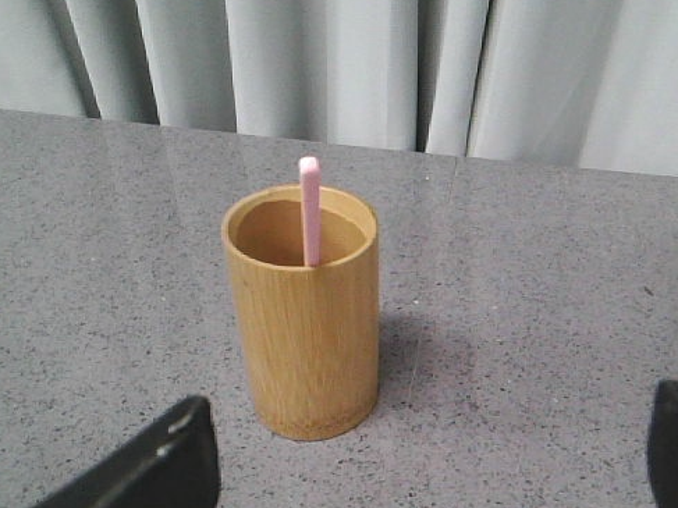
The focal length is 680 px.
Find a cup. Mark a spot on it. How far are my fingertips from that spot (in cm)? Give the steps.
Where the fingertips would meet: at (446, 440), depth ≈ 11.7 cm
Cup: at (308, 320), depth ≈ 34.6 cm
Ahead = object depth - fingertip depth = 34.6 - 11.7 = 22.9 cm
Right of the fingertips ≈ -6.4 cm
Down from the fingertips ≈ 0.3 cm
Distance = sqrt(ahead^2 + right^2 + down^2) = sqrt(22.9^2 + (-6.4)^2 + 0.3^2) = 23.8 cm
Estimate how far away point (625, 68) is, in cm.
66.8
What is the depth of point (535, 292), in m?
0.529
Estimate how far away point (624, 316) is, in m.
0.511
